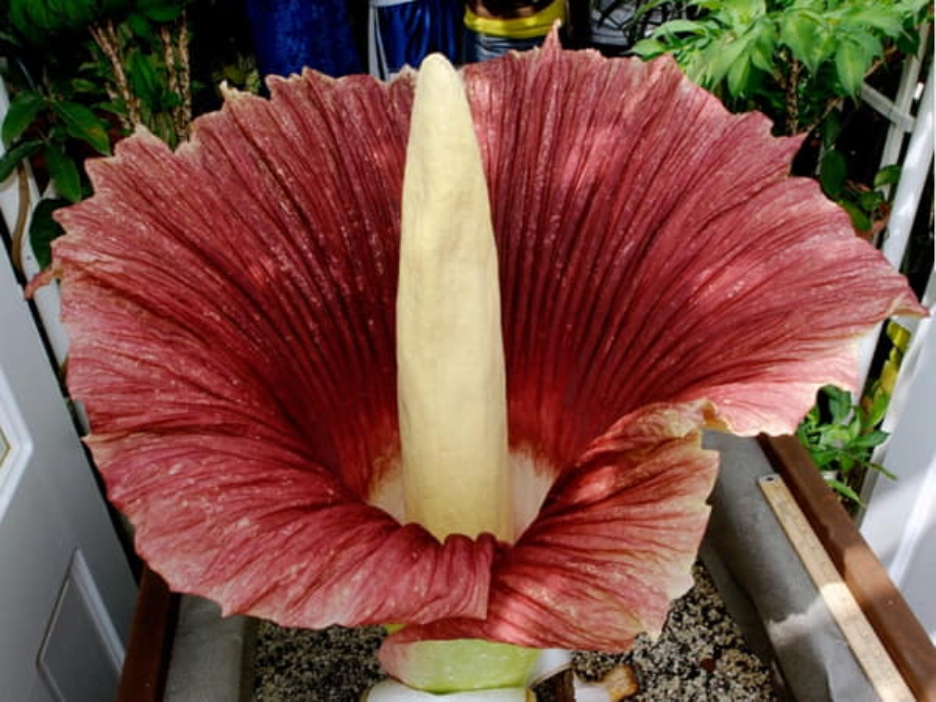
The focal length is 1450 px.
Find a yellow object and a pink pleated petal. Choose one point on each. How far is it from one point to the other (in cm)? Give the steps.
Yellow object: at (448, 322), depth ≈ 179.8 cm
Pink pleated petal: at (256, 359), depth ≈ 193.5 cm
Difference in the image plane ≈ 26.2 cm
Depth difference = 193.5 - 179.8 = 13.7 cm
Total distance = √(difference in the image plane² + depth difference²) = √(26.2² + 13.7²) = 29.6 cm
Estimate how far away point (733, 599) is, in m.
2.57
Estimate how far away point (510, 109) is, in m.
2.15
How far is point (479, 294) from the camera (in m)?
1.79
